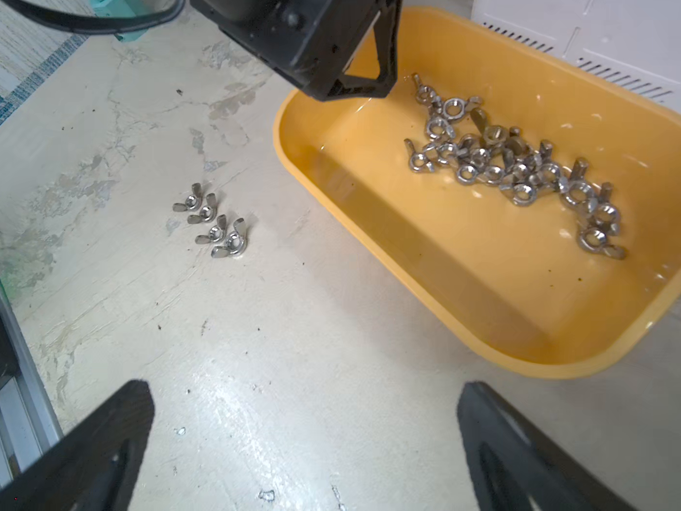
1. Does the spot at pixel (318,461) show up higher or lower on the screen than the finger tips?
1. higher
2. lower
2
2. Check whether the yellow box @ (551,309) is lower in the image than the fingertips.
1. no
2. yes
1
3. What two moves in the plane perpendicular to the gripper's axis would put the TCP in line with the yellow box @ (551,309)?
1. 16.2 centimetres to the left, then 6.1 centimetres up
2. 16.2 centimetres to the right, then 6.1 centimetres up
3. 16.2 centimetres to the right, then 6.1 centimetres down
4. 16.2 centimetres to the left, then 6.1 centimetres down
3
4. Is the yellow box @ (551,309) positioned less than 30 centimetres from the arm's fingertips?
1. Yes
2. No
1
